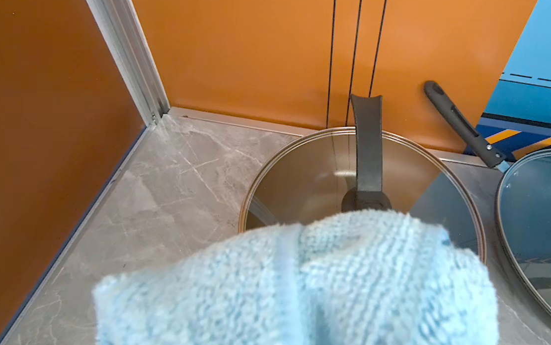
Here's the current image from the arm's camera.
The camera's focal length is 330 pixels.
> Give me the range from the camera to the spot at pixel x=75, y=206. (Unit: cm)
58.0
> distance the spot at pixel x=100, y=50 and the spot at pixel x=75, y=206
(Unit: cm)
22.9
> Which has more distance from the camera: the spot at pixel x=47, y=7 or the spot at pixel x=100, y=50?
spot at pixel x=100, y=50
> Camera-to-spot at pixel x=406, y=55 range in cm?
50.6
